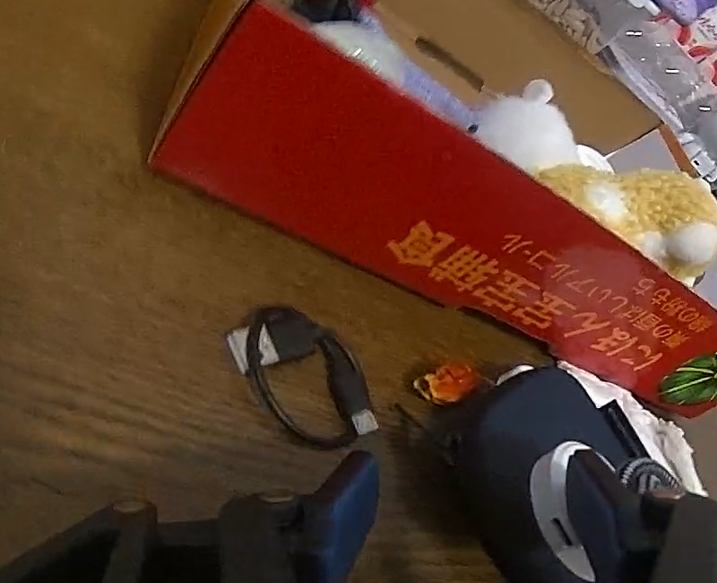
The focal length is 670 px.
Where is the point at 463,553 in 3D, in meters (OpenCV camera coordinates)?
(0.032, 0.084, 0.202)

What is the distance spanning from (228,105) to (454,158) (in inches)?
2.78

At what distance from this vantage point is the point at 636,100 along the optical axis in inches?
17.45

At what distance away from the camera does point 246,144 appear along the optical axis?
199mm

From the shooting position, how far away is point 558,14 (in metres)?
0.492

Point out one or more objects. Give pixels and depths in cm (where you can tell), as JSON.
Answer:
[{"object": "small black USB cable", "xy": [302, 374]}, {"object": "pouch", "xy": [508, 447], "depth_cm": 20.5}]

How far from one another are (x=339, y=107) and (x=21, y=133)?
0.100 metres

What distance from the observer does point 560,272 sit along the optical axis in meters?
0.245

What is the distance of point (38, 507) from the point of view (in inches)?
5.28

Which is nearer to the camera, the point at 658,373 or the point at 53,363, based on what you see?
the point at 53,363

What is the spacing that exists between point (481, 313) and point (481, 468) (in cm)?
9.3

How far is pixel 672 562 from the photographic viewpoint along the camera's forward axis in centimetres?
7.5

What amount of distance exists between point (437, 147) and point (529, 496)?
0.370 ft

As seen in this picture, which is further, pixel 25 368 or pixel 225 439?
pixel 225 439

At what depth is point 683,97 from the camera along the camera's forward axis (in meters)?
0.620

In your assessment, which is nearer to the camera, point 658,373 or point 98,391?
point 98,391

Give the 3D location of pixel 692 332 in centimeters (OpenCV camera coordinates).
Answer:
(15.2, 1.9, 28.0)

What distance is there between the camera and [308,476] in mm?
185
